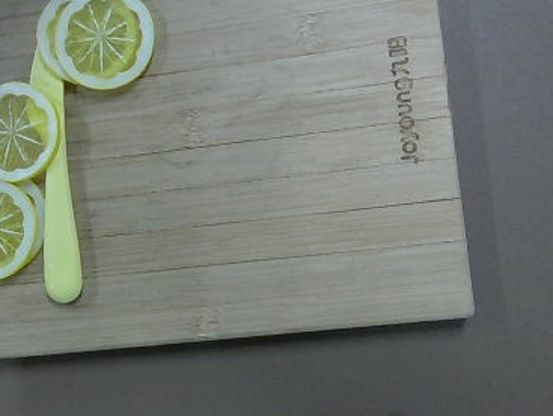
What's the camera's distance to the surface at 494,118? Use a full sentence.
The photo places the surface at 494,118 at a depth of 40.1 centimetres.
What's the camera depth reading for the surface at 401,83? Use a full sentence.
From where the picture was taken, the surface at 401,83 is about 39.1 centimetres away.
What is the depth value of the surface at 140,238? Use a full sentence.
The distance from the camera to the surface at 140,238 is 39.4 centimetres.
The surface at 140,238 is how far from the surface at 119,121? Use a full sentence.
Taking depth into account, the surface at 119,121 and the surface at 140,238 are 7.0 centimetres apart.
